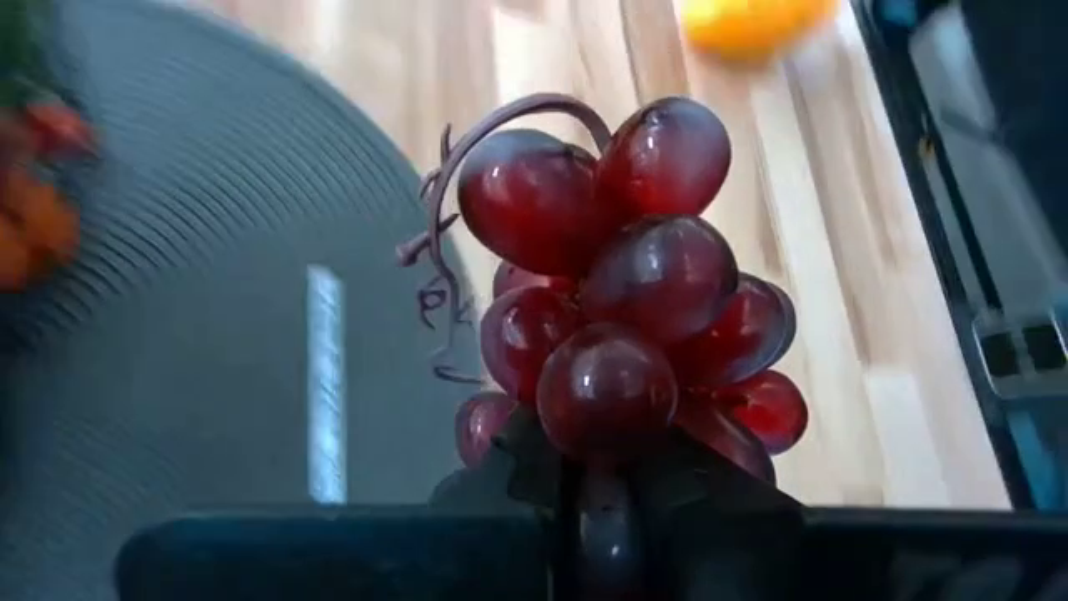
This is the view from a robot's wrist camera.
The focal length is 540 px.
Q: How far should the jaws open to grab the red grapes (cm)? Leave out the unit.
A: 2.1
